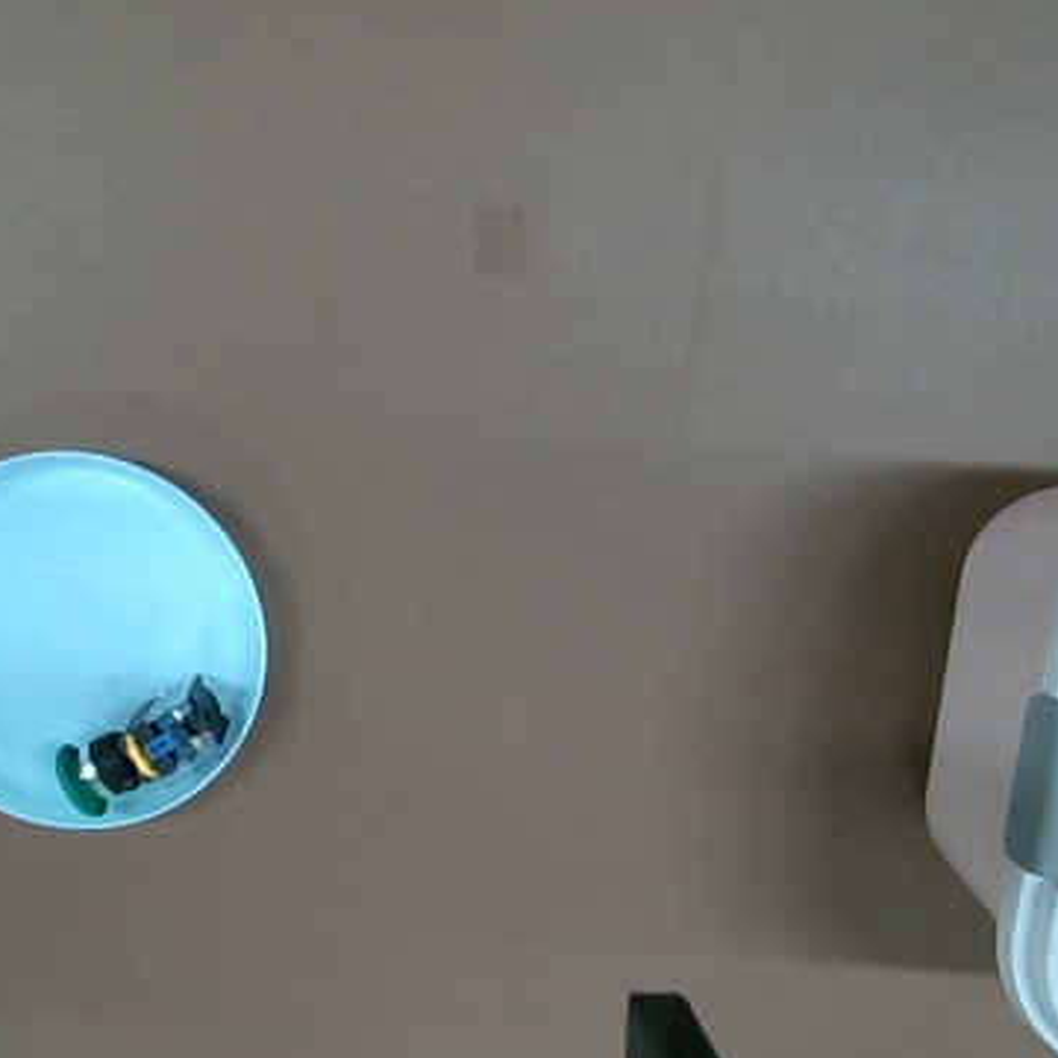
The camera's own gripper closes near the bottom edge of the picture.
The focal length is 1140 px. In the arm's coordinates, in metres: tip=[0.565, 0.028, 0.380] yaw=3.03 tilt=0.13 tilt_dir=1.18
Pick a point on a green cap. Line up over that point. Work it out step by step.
Green cap: pixel (77, 783)
Going straight down, the gripper lands at: (378, 549)
Offset right in the image ≈ -0.141 m
Offset up in the image ≈ -0.102 m
Image right, in the arm's axes = (cos(yaw), sin(yaw)) = (cos(3.03), sin(3.03)) = (-0.994, 0.111)
Image up, in the arm's axes = (-sin(yaw), cos(yaw)) = (-0.111, -0.994)
Move = offset right × image right + offset up × image up = -0.141 × (-0.994, 0.111) + (-0.102) × (-0.111, -0.994) = (0.151, 0.086) m
Goal = tip + move = (0.565, 0.028) + (0.151, 0.086) = (0.716, 0.114) m
Length of the move = √(0.151² + 0.086²) = 0.174 m
Already lined up (within 0.02 m)? 0.174 ≥ 0.02, so no
